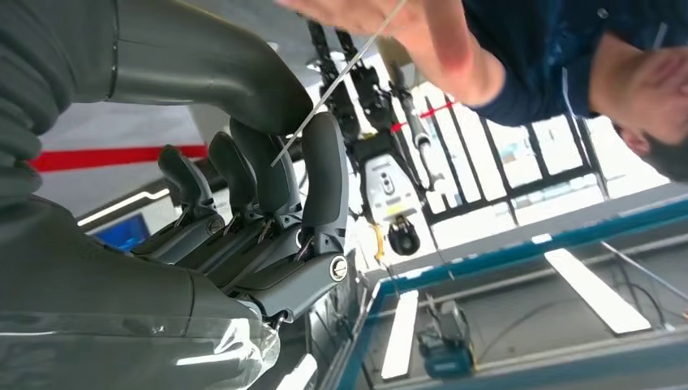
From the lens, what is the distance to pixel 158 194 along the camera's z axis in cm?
242.7
